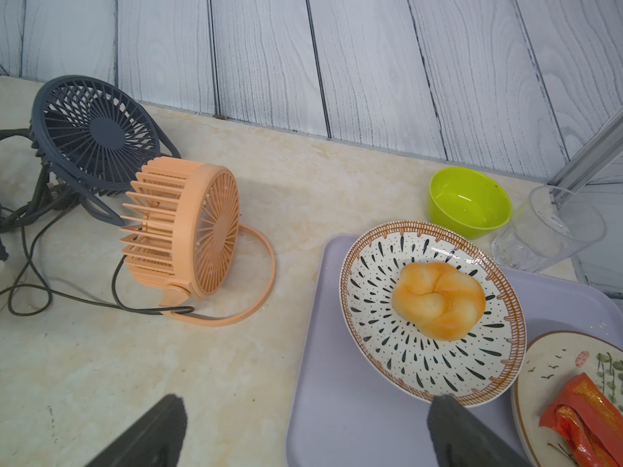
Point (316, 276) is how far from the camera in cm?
approximately 33.4 centimeters

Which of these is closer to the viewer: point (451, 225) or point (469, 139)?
point (451, 225)

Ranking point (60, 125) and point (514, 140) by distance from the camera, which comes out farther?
point (514, 140)

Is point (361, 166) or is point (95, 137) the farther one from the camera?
point (361, 166)

